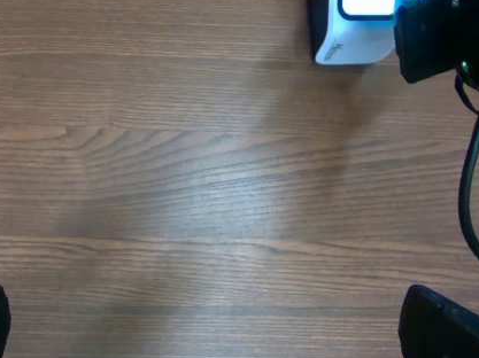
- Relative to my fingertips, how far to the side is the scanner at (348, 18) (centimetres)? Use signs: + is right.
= 15.7
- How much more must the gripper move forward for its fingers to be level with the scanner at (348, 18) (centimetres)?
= 35.2
